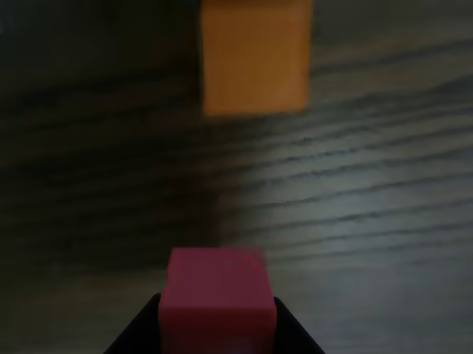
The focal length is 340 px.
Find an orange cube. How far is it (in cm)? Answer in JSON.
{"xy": [257, 53], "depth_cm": 8.1}
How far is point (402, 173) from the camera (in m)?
0.12
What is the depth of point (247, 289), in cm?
8.1
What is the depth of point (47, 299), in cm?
13.1
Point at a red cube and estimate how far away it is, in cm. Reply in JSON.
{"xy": [218, 291], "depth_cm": 8.0}
